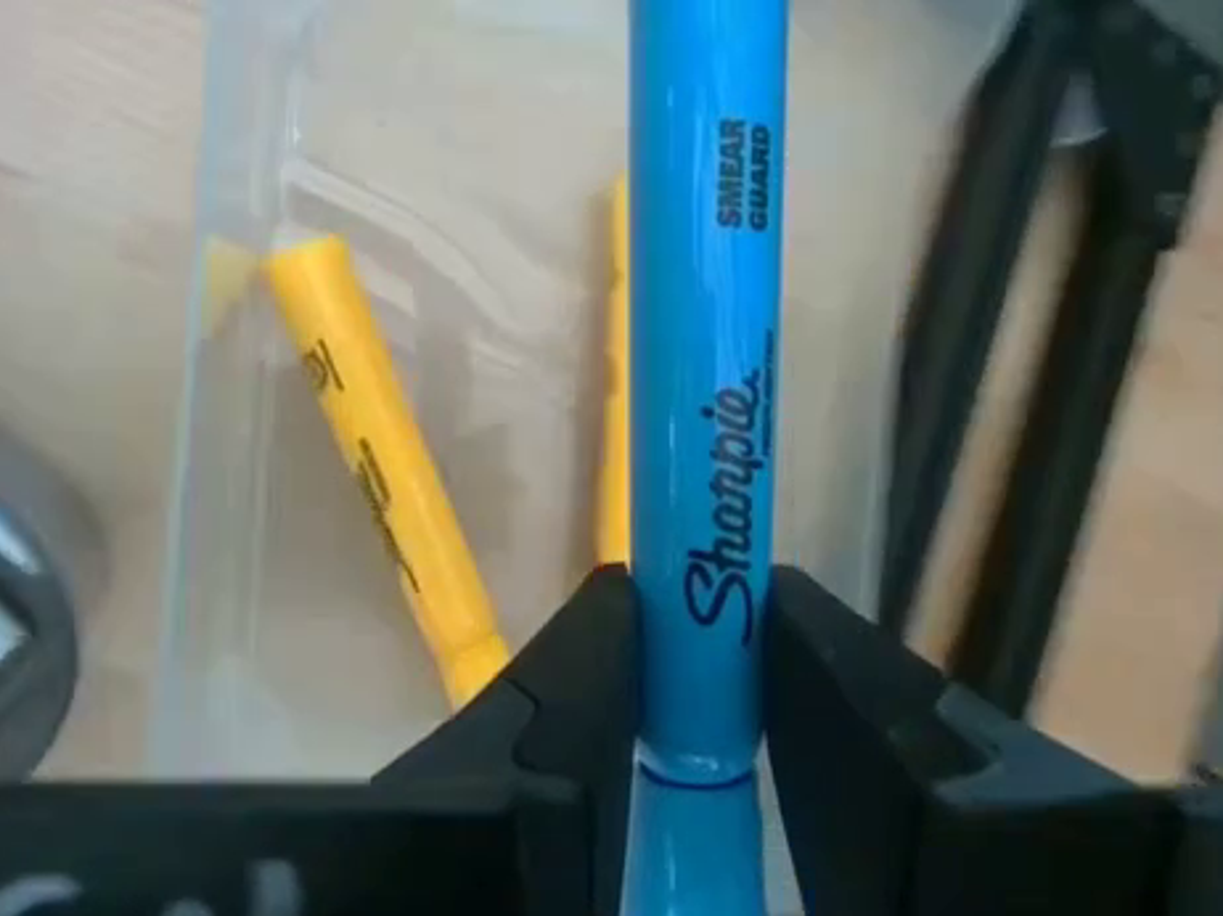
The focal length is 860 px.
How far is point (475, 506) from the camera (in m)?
0.213
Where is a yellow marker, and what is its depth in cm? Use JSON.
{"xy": [316, 289], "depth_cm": 17.4}
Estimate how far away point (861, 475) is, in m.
0.253
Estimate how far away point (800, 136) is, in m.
0.240
